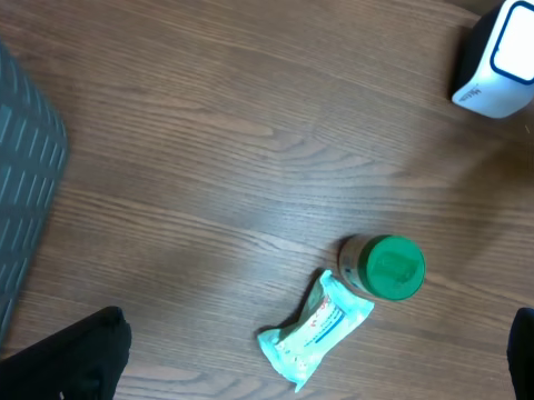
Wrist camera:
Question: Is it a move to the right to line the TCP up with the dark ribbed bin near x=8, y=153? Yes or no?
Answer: No

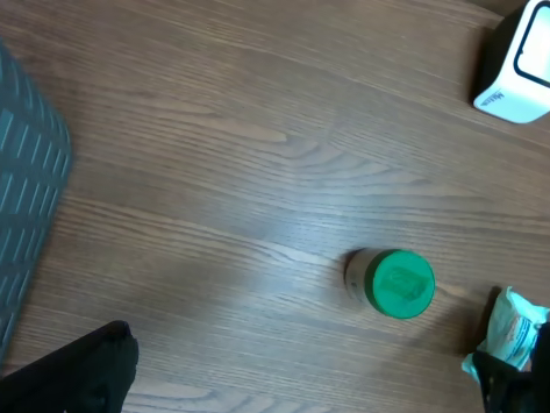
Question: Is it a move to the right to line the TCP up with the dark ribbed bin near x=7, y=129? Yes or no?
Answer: No

